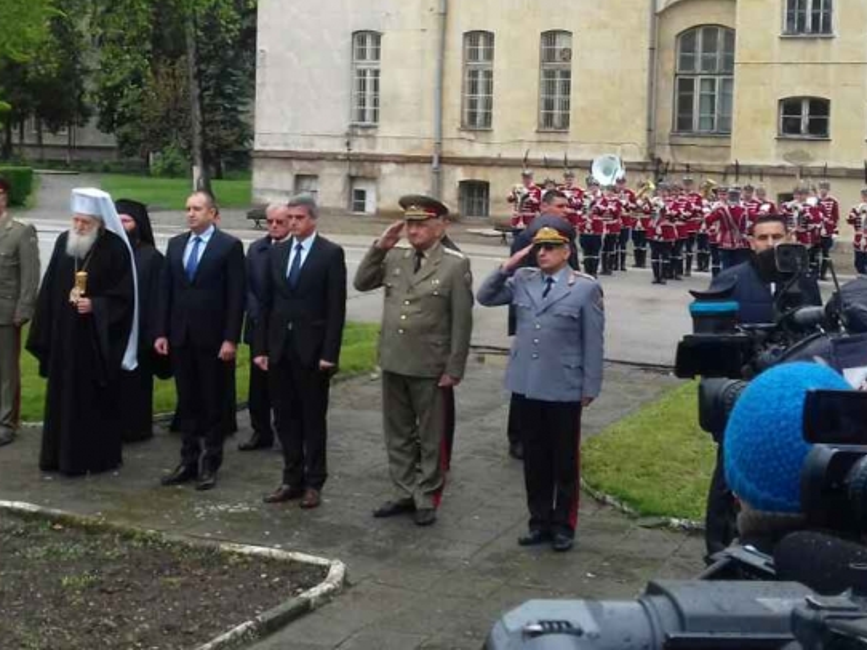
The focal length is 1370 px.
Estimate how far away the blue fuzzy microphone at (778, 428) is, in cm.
313.7
